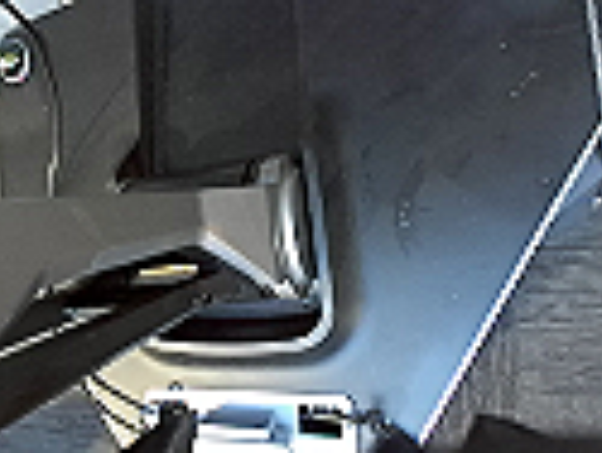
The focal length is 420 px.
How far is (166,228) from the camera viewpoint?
20.9 cm

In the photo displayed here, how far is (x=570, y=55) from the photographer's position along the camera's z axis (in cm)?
35.9

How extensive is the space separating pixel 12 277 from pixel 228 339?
30.8cm

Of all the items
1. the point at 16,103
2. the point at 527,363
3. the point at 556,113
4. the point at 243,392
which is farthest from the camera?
the point at 527,363

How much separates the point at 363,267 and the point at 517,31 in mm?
235

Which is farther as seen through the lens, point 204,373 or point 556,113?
point 204,373

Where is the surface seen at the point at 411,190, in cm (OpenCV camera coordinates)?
(9.7, -3.2, 38.5)

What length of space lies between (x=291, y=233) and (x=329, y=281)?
72 millimetres

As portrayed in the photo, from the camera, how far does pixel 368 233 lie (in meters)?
0.394

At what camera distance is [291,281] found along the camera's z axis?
33.9 centimetres

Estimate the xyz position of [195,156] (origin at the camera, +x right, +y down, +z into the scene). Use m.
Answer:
(-0.119, -0.078, 0.463)

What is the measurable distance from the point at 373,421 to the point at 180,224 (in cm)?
27.5

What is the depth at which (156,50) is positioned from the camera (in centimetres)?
48.6

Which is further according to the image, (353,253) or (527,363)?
(527,363)

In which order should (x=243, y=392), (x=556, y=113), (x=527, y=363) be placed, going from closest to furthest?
(x=556, y=113) → (x=243, y=392) → (x=527, y=363)

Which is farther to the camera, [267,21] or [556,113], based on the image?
[267,21]

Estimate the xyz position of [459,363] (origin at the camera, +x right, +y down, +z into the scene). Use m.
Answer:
(0.135, 0.118, 0.374)

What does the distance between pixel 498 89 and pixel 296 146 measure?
0.607 ft

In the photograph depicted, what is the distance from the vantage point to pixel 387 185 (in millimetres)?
390

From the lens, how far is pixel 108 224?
16.7 cm

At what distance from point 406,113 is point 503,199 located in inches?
4.32

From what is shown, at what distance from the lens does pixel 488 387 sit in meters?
0.677

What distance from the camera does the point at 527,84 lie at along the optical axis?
0.366 m
